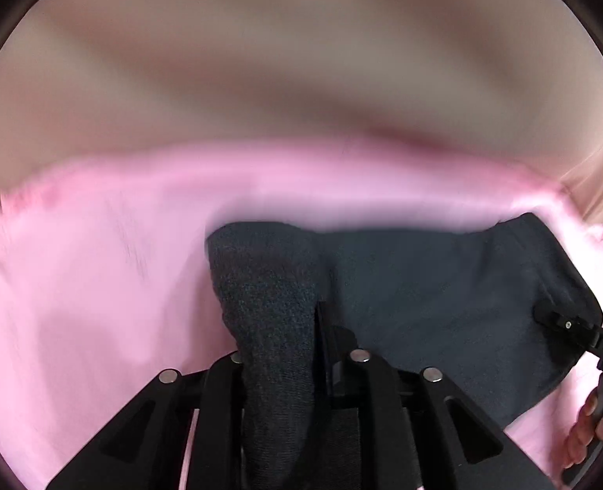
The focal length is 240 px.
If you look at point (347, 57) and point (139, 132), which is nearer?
point (347, 57)

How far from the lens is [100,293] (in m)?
0.12

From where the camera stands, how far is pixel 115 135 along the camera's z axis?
6.56 inches

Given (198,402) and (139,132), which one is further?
(139,132)

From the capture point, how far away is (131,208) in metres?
0.16

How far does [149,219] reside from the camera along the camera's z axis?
0.501 feet

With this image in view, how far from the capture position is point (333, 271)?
0.15m

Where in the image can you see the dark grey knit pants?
[437,299]

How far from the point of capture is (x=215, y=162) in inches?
7.31

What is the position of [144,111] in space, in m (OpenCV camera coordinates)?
(-0.136, -0.119, 0.151)

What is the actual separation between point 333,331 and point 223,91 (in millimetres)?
182

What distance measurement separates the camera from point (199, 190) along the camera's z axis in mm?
169

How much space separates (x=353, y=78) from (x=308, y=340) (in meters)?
0.18

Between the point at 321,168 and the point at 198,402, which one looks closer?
the point at 198,402

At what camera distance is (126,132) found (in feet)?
0.55

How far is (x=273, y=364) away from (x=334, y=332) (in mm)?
28

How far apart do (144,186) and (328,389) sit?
0.20 metres

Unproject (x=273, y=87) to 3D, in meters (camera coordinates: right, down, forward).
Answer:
(-0.021, -0.122, 0.155)
